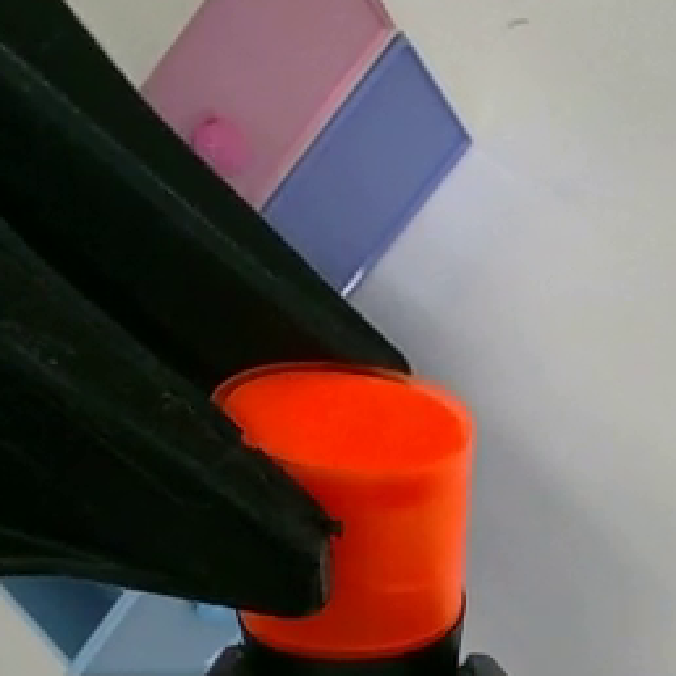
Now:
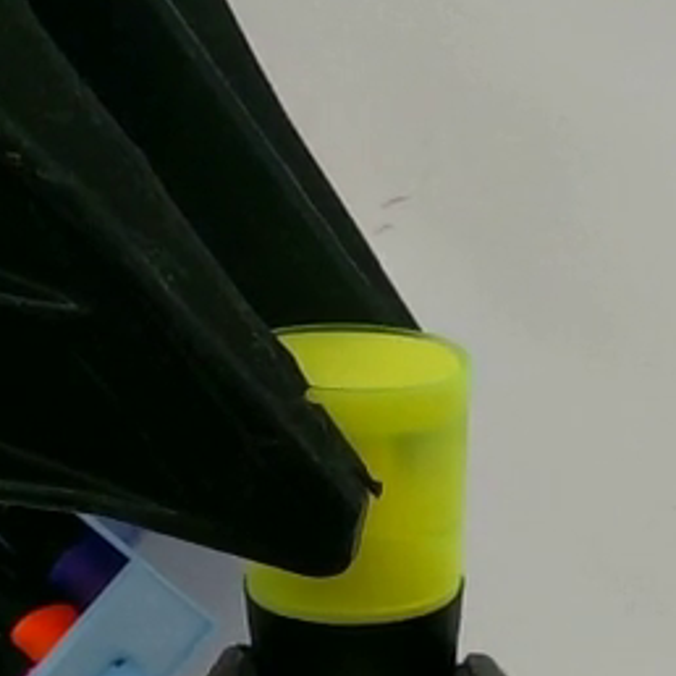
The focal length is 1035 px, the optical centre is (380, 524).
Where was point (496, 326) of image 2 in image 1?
[651, 136]
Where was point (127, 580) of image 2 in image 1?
hidden
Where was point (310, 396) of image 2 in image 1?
moved
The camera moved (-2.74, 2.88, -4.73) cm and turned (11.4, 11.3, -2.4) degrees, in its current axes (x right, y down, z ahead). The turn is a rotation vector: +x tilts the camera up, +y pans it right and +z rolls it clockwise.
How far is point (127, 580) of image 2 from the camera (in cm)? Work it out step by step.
Match in image 1: hidden, so can't triangulate
Estimated depth ≈ 31.5 cm
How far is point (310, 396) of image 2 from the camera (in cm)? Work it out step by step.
Match in image 1: it moved, so can't triangulate
Estimated depth ≈ 10.7 cm
